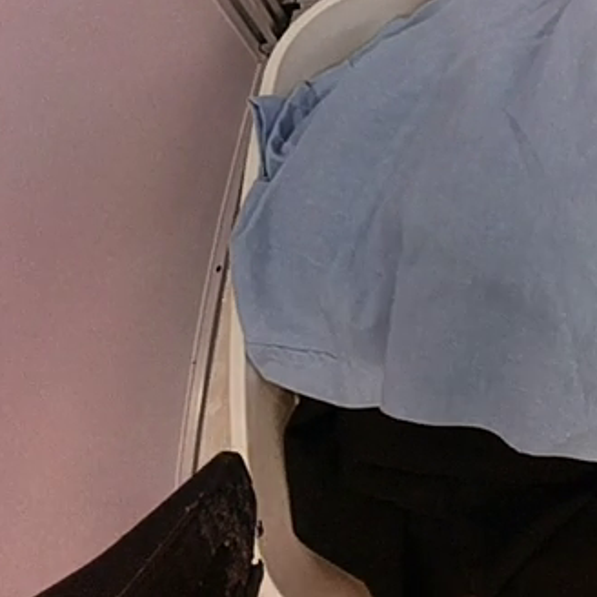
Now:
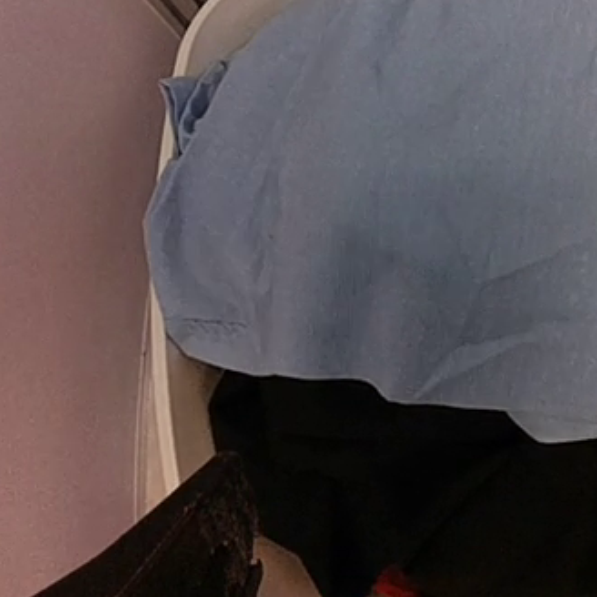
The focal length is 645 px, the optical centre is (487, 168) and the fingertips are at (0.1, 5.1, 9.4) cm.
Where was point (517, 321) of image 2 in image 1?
out of view
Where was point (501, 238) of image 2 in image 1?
out of view
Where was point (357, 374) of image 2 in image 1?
[481, 422]
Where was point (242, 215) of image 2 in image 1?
[344, 248]
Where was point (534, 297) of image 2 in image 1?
out of view
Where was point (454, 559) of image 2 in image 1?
[534, 596]
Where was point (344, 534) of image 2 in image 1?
[416, 565]
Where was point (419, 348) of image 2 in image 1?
[552, 402]
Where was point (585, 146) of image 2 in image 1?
out of view
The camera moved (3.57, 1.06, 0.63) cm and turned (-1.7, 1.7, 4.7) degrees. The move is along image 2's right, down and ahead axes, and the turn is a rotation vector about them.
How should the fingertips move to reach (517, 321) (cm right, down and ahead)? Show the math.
In image 1: out of view, so can't triangulate
Depth by eye ≈ 16.5 cm
Right of the camera = (x - centre x) · depth / focal length = (517 - 487) · 16.5 / 645 = 0.8 cm
Down from the camera = (y - centre y) · depth / focal length = (321 - 168) · 16.5 / 645 = 3.9 cm
From the fingertips = (right, down, depth) - fingertips = (0.8, 3.9, 16.5) - (0.1, 5.1, 9.4) = (0.7, -1.2, 7.1) cm
Between the fingers? no
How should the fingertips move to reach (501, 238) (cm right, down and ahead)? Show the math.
In image 1: out of view, so can't triangulate
Depth by eye ≈ 16.7 cm
Right of the camera = (x - centre x) · depth / focal length = (501 - 487) · 16.7 / 645 = 0.4 cm
Down from the camera = (y - centre y) · depth / focal length = (238 - 168) · 16.7 / 645 = 1.8 cm
From the fingertips = (right, down, depth) - fingertips = (0.4, 1.8, 16.7) - (0.1, 5.1, 9.4) = (0.3, -3.3, 7.3) cm
Between the fingers? no
